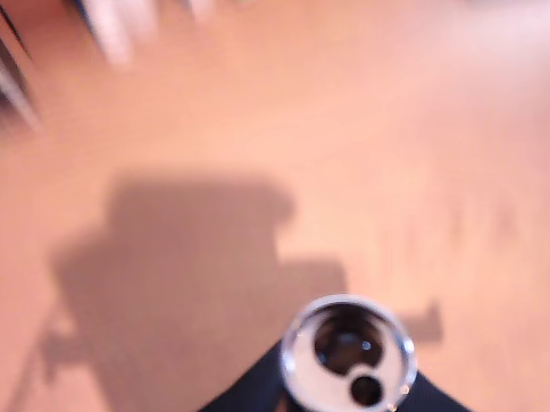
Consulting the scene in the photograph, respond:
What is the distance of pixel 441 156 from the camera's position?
0.30m

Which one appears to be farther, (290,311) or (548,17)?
(548,17)

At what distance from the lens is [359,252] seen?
0.924 feet

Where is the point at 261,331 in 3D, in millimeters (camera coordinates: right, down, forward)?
(-7, 66, 265)

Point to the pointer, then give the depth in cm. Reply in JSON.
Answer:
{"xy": [349, 351], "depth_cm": 7.0}

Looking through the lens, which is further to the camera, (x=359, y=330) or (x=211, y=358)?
(x=211, y=358)

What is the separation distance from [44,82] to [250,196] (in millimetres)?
139

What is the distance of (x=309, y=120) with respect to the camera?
314mm

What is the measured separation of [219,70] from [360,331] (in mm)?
279

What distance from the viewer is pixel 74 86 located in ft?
1.04

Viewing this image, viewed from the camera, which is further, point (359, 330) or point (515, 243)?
point (515, 243)

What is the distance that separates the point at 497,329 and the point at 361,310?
228mm

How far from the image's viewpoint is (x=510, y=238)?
285 millimetres

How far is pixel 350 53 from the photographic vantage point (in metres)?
0.33

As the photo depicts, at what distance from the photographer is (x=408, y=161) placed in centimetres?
30.4

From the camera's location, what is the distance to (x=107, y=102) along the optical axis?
31.7 cm

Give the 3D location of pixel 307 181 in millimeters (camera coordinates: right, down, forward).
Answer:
(19, -15, 299)

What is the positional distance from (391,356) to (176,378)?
0.21m
